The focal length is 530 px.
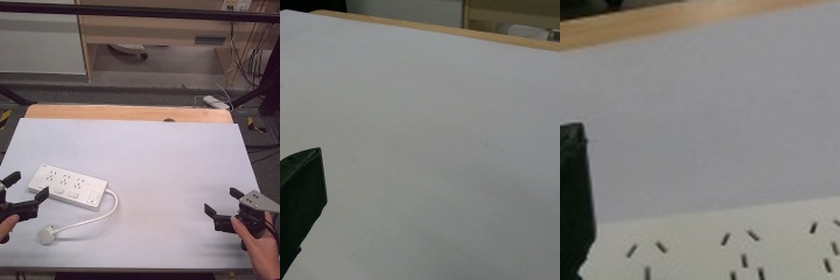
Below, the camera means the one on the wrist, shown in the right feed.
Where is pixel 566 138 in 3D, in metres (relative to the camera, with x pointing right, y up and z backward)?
(-0.021, 0.000, -0.089)

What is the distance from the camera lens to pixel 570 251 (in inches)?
3.48

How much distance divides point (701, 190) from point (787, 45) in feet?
0.619

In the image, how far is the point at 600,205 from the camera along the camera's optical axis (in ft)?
1.026

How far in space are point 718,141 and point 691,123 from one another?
2.6 centimetres

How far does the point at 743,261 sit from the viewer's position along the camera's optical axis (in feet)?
0.815

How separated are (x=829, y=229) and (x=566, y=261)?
19.5 cm

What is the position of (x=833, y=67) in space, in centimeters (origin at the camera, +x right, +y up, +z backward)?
(11.0, 5.9, -42.2)

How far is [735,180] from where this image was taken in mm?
324

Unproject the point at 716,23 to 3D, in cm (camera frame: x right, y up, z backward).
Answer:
(1.6, 10.7, -48.5)

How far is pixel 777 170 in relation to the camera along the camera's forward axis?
0.329 meters

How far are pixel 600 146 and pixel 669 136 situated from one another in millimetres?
44

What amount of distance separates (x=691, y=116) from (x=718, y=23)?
0.472 ft

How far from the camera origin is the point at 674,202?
31.1cm

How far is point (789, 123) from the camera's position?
366 millimetres

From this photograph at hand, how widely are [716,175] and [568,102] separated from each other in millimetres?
130

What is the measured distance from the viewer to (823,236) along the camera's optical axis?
0.844ft

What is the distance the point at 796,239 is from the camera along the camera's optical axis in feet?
0.844
